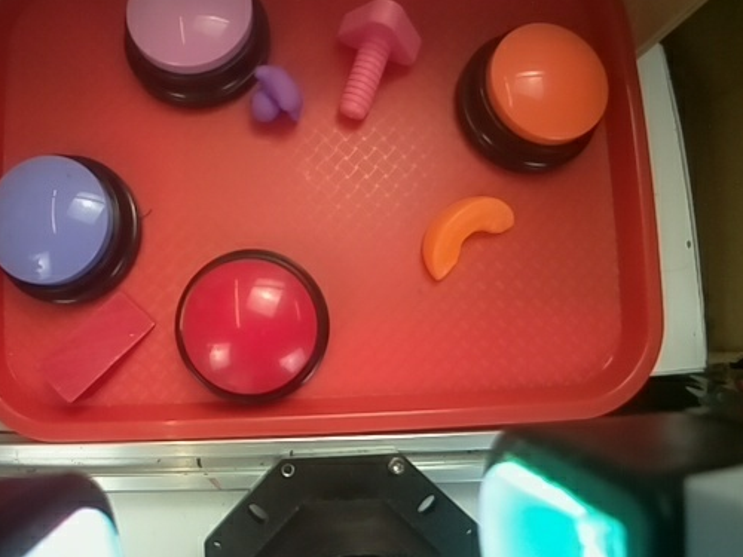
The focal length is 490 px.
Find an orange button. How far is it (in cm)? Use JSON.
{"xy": [535, 89], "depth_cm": 26.6}
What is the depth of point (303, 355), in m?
0.26
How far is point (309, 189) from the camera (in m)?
0.29
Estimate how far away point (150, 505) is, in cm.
28.5
